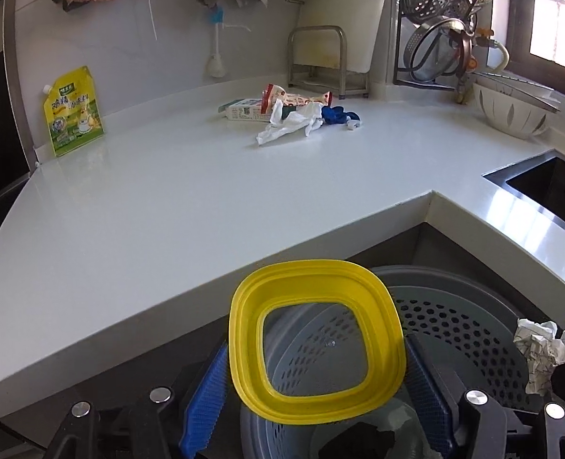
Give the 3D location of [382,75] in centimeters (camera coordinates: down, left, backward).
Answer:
(-34.9, -20.8, -55.9)

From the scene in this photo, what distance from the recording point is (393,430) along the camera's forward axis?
32.6 cm

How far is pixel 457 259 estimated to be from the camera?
0.26 metres

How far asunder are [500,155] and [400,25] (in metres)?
0.36

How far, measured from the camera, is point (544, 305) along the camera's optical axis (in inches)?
6.39

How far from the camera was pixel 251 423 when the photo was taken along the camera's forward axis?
6.32 inches

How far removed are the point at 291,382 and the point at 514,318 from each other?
22.0 centimetres

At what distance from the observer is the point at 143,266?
18.6 cm

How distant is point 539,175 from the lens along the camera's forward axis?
1.160ft

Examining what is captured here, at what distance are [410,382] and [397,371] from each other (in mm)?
13

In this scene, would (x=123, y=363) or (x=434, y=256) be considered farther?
(x=434, y=256)

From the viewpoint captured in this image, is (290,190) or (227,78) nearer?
(290,190)

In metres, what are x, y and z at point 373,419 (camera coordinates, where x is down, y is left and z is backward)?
(0.278, -0.129, -0.347)

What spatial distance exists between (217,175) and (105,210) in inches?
4.81

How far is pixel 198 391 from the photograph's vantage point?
0.08 m

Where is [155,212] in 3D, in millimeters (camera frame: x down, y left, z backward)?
(-17, 112, -242)

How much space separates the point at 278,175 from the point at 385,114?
0.32m

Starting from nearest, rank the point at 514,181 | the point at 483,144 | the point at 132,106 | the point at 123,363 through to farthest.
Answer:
the point at 123,363 → the point at 514,181 → the point at 483,144 → the point at 132,106

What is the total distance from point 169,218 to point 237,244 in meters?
0.07

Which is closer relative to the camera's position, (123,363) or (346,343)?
(123,363)

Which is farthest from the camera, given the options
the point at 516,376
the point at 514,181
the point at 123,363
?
the point at 514,181

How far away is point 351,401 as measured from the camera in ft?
0.33

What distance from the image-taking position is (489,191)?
250 mm
